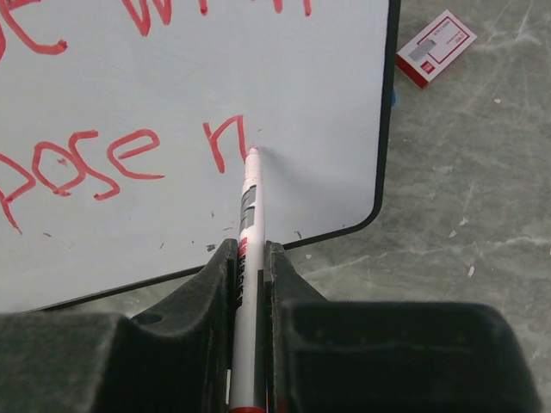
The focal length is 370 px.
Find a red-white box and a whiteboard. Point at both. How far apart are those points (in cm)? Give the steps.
Red-white box: at (444, 39), depth: about 31.8 cm
Whiteboard: at (77, 99), depth: about 16.6 cm
Difference in the image plane: about 25.4 cm
Depth difference = 31.8 - 16.6 = 15.2 cm
Distance = sqrt(difference in the image plane^2 + depth difference^2) = sqrt(25.4^2 + 15.2^2) = 29.6 cm
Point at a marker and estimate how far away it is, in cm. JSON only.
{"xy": [246, 369], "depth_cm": 9.8}
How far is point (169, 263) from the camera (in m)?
0.241
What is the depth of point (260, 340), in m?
0.104
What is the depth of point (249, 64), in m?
0.172
